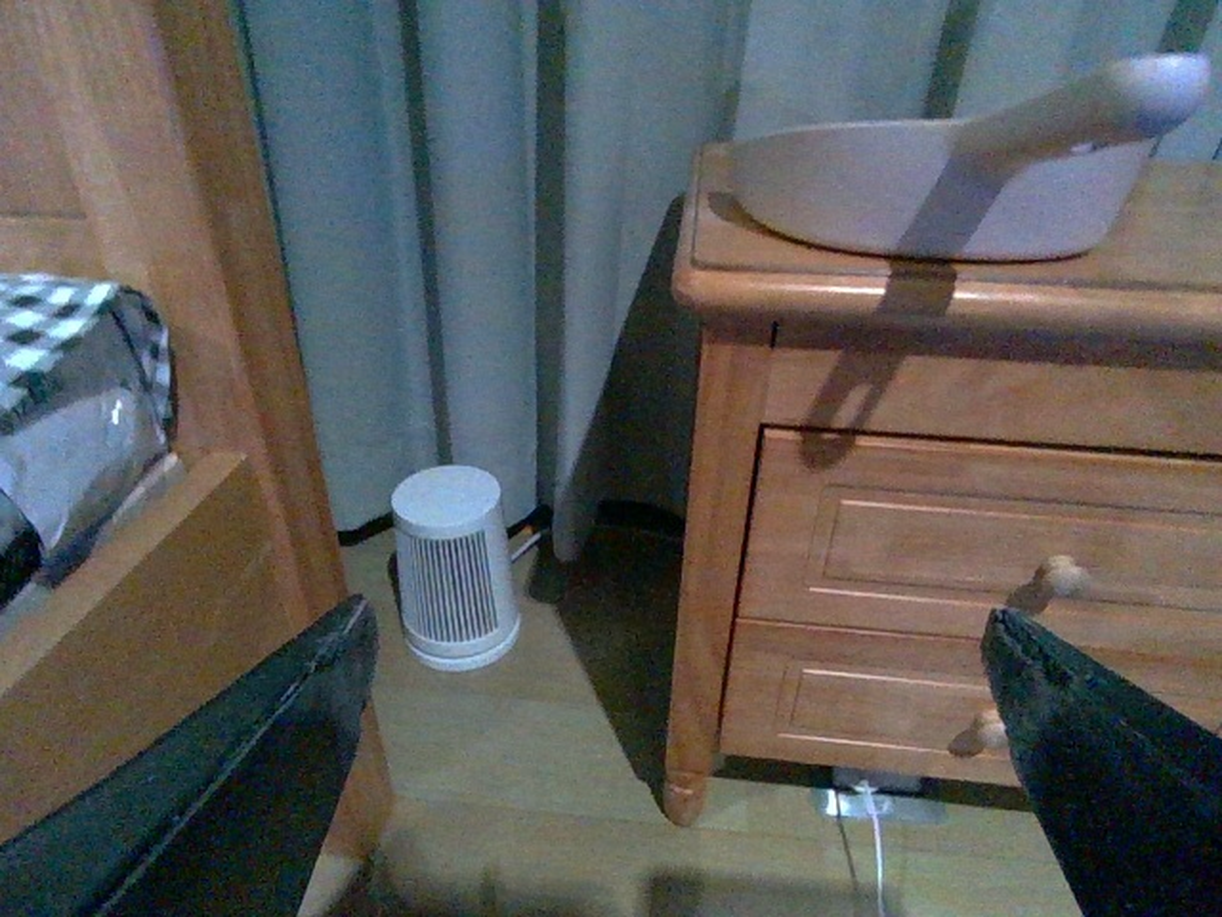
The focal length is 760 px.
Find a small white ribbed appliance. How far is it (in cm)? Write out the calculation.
Position in the image: (455, 570)
Edges: (437, 467), (468, 669)
Apparent size = √((468 - 437)² + (669 - 467)²) = 204 px
Actual size ≈ 22.3 cm
Depth = focal length · actual size / apparent size = 760 · 22.3 / 204 = 83.1 cm
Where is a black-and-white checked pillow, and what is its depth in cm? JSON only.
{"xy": [42, 327], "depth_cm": 33.4}
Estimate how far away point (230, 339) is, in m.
0.397
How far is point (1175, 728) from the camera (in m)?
0.076
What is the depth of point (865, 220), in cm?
39.4
